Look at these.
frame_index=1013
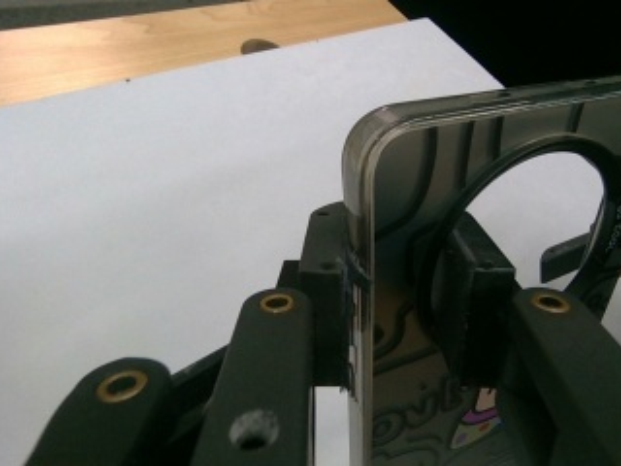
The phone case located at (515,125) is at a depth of 7.8 cm.
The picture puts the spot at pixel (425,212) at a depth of 8.2 cm.
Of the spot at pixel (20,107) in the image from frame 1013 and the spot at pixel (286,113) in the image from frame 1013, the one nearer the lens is the spot at pixel (20,107) in the image from frame 1013.
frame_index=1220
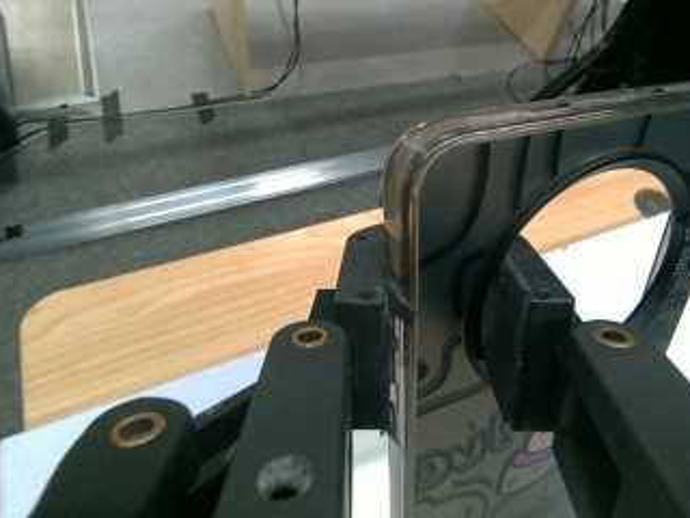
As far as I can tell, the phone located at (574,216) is 43.2 cm from the camera.
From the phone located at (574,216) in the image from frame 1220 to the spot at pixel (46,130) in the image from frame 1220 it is 152.1 cm.
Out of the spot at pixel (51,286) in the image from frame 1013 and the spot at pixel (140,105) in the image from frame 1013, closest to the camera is the spot at pixel (51,286) in the image from frame 1013.
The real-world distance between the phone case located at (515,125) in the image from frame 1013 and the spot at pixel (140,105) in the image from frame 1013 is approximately 31.3 cm.
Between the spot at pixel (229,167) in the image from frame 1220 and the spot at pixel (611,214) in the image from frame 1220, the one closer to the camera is the spot at pixel (611,214) in the image from frame 1220.
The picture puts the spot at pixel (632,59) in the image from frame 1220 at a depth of 135.1 cm.
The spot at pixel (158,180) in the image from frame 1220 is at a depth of 135.5 cm.
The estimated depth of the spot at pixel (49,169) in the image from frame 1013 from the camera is 28.3 cm.
